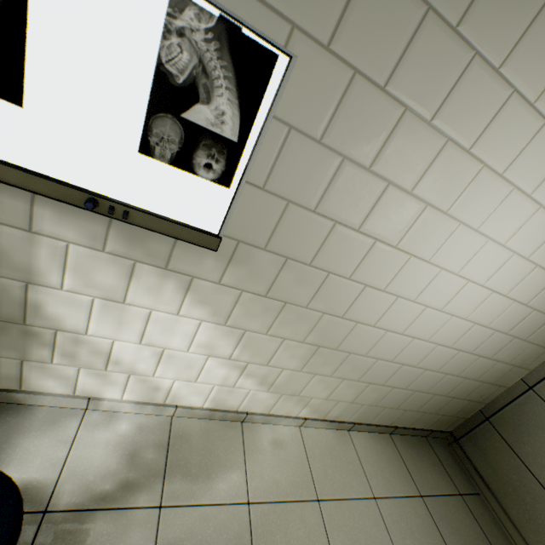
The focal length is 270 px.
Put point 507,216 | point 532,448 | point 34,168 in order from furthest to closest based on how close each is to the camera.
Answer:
point 532,448 → point 507,216 → point 34,168

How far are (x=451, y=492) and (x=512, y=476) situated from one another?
528mm

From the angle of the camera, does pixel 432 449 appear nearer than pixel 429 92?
No

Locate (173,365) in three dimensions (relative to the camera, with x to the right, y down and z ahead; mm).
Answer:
(-575, 540, 1578)

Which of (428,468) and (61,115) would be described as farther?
(428,468)

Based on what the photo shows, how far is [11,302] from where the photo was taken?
1186mm

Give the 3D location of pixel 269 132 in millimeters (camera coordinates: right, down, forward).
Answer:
(-11, -513, 998)

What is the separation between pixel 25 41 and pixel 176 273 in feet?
2.74

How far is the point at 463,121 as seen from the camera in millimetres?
1101

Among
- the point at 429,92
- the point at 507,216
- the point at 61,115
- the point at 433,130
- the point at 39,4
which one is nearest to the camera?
the point at 39,4

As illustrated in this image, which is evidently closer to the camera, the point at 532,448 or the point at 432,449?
the point at 532,448

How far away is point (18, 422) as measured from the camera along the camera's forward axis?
1.44 meters

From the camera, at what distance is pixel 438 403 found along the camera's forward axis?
8.00 ft

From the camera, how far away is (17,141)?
80 cm

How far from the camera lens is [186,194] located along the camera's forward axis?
0.97 meters

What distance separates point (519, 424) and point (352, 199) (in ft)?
8.87

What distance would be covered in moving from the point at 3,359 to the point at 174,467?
1059 millimetres

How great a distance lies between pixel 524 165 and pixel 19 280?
229cm

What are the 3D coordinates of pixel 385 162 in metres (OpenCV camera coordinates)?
(0.47, -0.46, 1.14)

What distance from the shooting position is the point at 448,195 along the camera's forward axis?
1278mm

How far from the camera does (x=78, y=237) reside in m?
1.08

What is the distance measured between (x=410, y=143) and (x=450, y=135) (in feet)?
0.58

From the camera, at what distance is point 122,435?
1.60 meters
